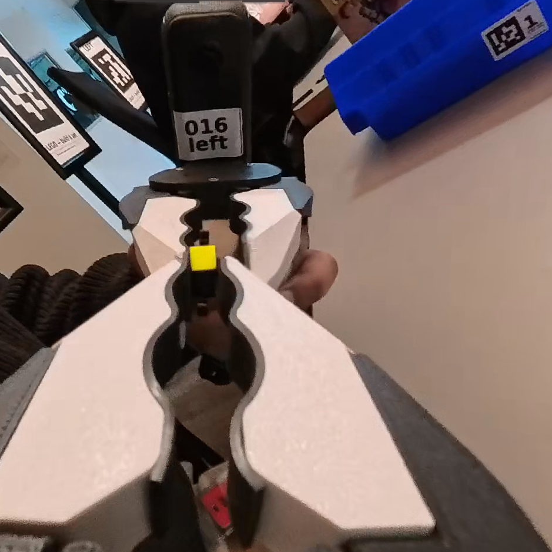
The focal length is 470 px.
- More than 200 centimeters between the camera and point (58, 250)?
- Yes
